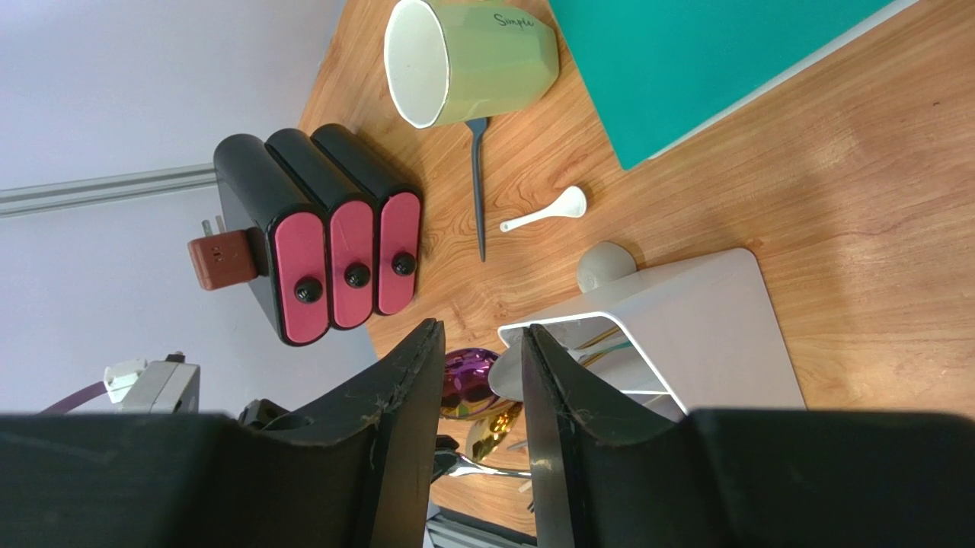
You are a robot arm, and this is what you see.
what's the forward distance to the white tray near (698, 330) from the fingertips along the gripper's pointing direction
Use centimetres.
5.4 cm more.
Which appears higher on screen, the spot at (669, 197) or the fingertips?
In the image, the spot at (669, 197) appears higher than the fingertips.
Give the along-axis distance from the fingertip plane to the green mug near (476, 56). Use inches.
It's 8.7 in.
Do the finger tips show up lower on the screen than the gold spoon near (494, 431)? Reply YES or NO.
NO.
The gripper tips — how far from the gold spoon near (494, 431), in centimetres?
Looks like 16.8 cm.
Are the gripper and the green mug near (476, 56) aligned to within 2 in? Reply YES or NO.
YES
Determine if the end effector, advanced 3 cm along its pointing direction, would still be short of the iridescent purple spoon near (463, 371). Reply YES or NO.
YES
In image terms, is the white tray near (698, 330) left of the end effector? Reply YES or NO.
NO
